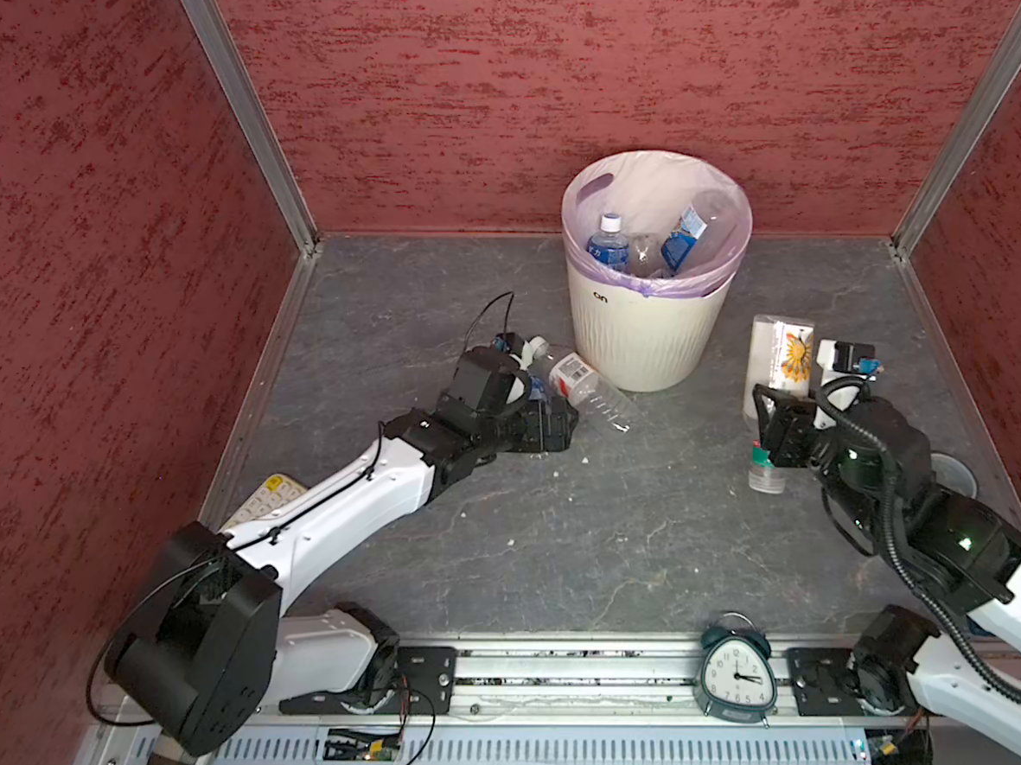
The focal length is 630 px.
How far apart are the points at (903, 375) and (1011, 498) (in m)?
0.232
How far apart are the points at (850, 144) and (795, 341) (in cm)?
54.7
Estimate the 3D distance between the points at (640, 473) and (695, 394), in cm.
16.7
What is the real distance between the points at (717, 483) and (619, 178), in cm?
48.1
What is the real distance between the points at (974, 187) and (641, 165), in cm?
59.4
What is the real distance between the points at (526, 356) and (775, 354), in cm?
30.8
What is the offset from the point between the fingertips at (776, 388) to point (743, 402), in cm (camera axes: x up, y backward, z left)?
-2.0, -2.0, 3.3
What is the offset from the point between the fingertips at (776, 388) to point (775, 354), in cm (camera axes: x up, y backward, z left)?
4.2, 2.2, 0.8
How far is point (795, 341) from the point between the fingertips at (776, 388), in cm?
6.4
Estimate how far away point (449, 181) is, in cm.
117.1
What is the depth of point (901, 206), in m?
1.208
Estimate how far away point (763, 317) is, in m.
0.752
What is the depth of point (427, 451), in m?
0.598
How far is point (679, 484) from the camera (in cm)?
92.4
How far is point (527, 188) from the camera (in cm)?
117.7
